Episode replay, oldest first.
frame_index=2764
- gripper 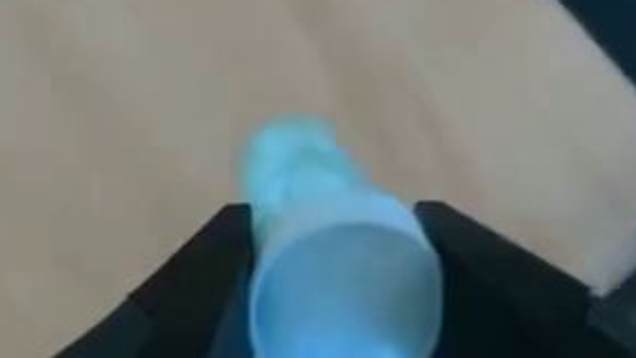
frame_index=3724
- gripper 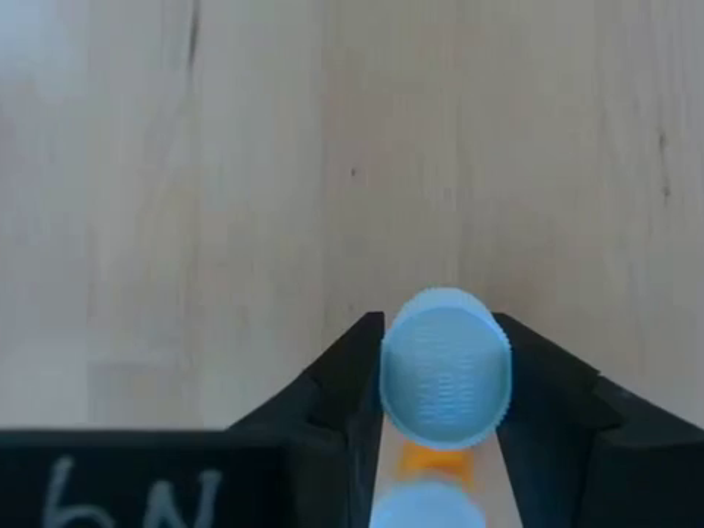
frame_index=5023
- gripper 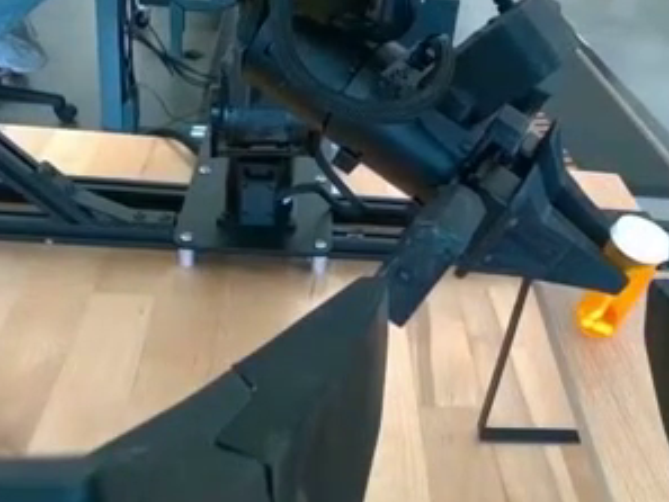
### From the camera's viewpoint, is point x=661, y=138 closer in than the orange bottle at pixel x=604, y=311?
No.

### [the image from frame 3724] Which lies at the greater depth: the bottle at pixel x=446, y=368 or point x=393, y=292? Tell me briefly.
Point x=393, y=292.

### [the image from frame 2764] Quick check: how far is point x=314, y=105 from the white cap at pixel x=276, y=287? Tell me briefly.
About 0.122 m.

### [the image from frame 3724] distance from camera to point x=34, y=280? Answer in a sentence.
The depth is 0.193 m.

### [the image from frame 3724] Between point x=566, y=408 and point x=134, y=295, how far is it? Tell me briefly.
Best guess: 0.163 m.

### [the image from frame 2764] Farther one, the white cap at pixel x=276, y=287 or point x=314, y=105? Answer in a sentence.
It would be point x=314, y=105.

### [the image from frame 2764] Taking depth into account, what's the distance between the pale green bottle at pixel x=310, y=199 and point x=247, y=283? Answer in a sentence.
It's about 0.013 m.

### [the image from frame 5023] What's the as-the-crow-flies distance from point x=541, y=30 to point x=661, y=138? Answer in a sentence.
It's about 3.047 m.

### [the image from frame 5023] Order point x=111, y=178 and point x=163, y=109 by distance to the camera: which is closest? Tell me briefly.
Should be point x=111, y=178.

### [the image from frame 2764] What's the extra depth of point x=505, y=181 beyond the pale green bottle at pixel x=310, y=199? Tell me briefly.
About 0.114 m further away.

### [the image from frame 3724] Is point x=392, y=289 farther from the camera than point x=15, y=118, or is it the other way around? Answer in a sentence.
It's point x=15, y=118.

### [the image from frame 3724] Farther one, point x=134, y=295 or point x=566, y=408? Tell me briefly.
point x=134, y=295

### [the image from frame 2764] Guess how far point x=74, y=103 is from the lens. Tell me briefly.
Looks like 0.200 m.

